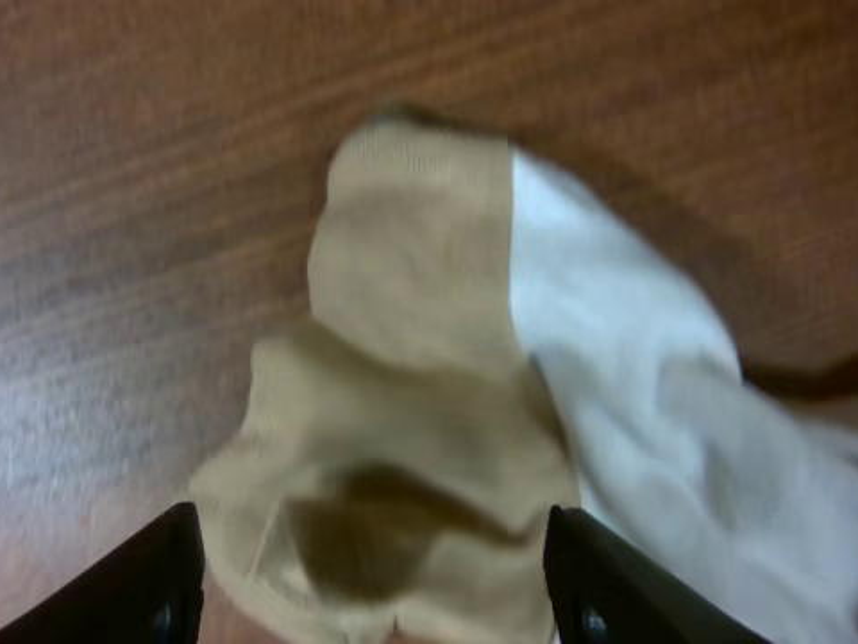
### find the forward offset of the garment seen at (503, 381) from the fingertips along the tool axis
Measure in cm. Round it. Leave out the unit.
3

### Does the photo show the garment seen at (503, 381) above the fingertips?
yes

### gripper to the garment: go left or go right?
right

